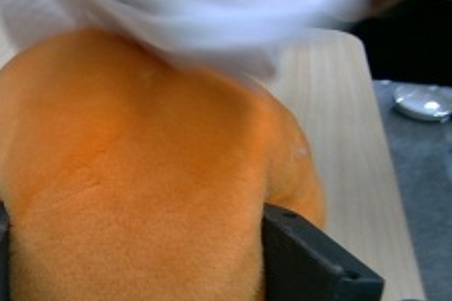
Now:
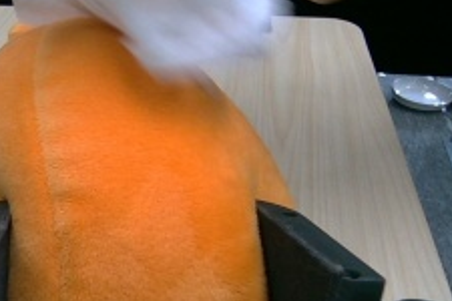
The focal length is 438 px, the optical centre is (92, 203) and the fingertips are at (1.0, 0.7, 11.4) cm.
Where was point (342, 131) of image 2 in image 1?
[333, 153]
